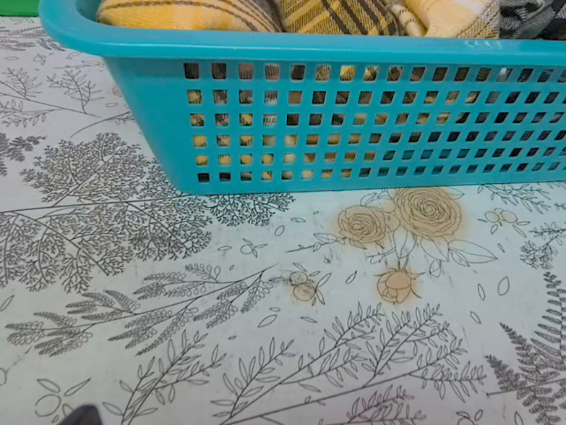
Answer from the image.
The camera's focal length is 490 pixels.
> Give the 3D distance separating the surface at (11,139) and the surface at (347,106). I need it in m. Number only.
0.206
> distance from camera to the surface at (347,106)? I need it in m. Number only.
0.220
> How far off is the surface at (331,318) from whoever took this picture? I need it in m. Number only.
0.227
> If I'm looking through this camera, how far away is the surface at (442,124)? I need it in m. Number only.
0.234
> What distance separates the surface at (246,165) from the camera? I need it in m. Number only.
0.251
